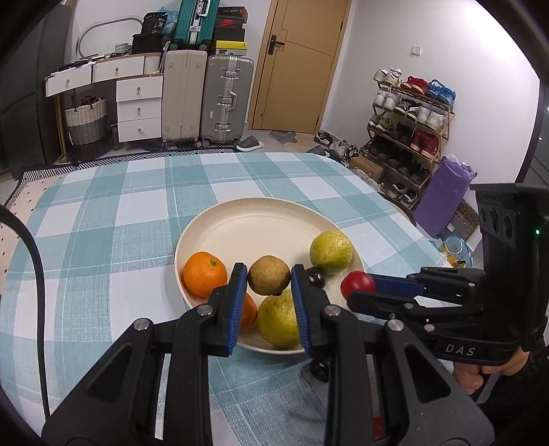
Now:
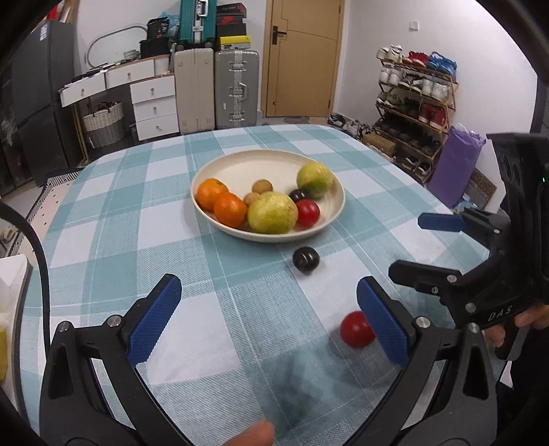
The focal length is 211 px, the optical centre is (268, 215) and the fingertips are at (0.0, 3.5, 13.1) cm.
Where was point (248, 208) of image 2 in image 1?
[258, 311]
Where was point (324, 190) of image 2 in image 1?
[342, 268]
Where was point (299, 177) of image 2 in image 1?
[314, 252]
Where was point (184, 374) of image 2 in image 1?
out of view
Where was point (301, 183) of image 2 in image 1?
[317, 261]
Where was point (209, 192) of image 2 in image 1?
[202, 275]
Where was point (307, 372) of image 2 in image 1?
out of view
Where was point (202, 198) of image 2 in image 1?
[191, 281]
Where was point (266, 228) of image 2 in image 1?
[284, 344]
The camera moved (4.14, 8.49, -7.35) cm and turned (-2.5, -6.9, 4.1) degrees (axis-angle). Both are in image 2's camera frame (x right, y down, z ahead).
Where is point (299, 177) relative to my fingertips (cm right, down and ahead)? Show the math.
Match in image 1: (314, 252)
Lens distortion: small
With the camera's turn undone = (314, 252) rotated by (2.5, 6.9, -4.1) degrees = (343, 239)
Parallax in y = 239 - 177 = 62 px
Pixels from centre = 239 - 215 = 24 px
Depth = (focal length * move down - pixels from centre * move ahead) / parallax = (211 * 8.49 - 24 * (-7.35)) / 62 = (1791.39 - (-176.4)) / 62 = 1967.79 / 62 = 31.7 cm
Right of the camera = (x - centre x) * depth / focal length = (299 - 268) * 31.7 / 211 = 4.7 cm
Down from the camera = (y - centre y) * depth / focal length = (177 - 215) * 31.7 / 211 = -5.7 cm
From the fingertips = (right, down, depth) - fingertips = (4.7, -5.7, 31.7) - (0.0, 3.5, 13.1) = (4.7, -9.2, 18.6) cm
Would the fingertips close on that exact spot? no
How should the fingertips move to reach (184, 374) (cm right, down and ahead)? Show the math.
Match in image 1: out of view, so can't triangulate
Depth: about 13.4 cm
Right of the camera: about -7.4 cm
Down from the camera: about 14.0 cm
From the fingertips = (right, down, depth) - fingertips = (-7.4, 14.0, 13.4) - (0.0, 3.5, 13.1) = (-7.4, 10.5, 0.3) cm
Would the fingertips close on that exact spot? no
